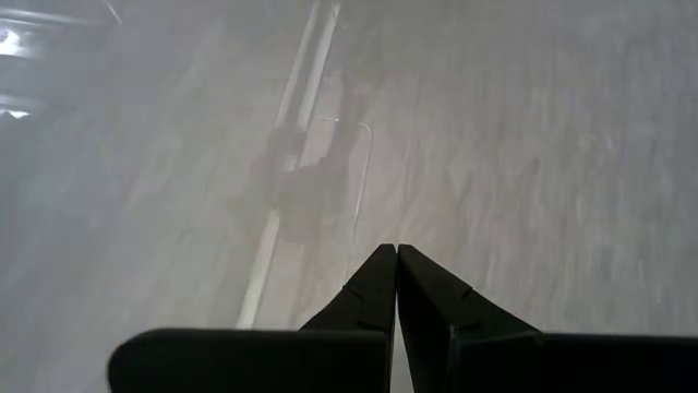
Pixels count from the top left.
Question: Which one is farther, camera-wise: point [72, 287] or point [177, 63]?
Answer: Point [177, 63].

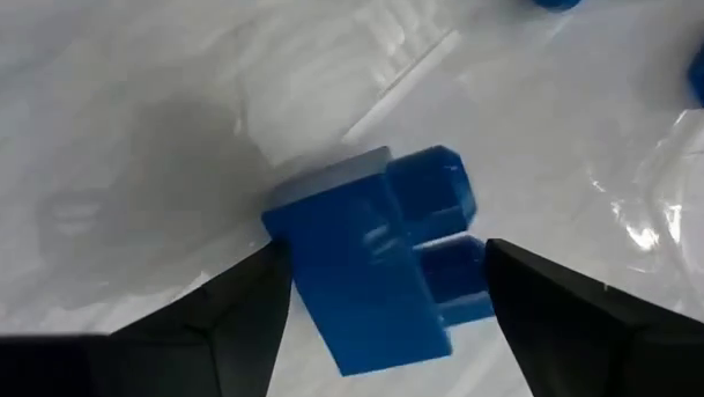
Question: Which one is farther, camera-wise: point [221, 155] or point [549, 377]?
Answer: Point [221, 155].

